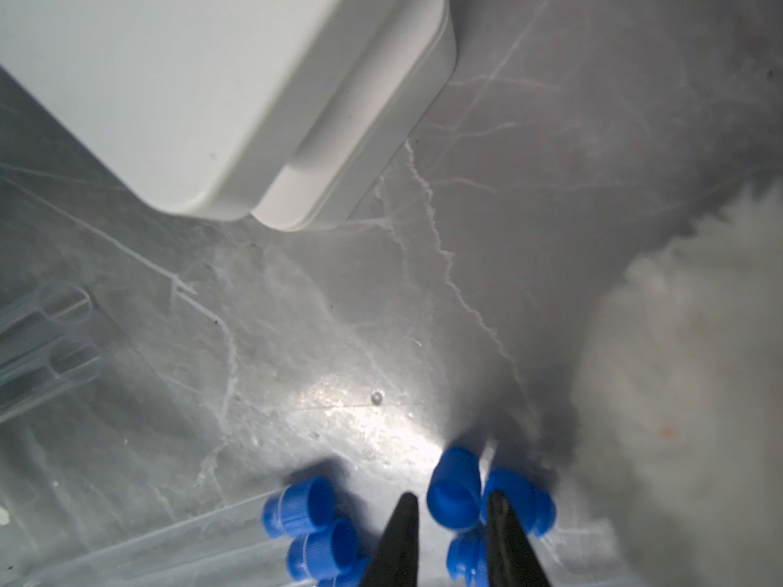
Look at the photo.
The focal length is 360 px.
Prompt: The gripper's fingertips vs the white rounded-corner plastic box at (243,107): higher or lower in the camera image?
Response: lower

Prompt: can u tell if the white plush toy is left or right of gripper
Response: right

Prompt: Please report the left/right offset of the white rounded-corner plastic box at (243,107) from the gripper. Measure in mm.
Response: left 31

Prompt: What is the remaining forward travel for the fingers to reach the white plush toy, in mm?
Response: 18

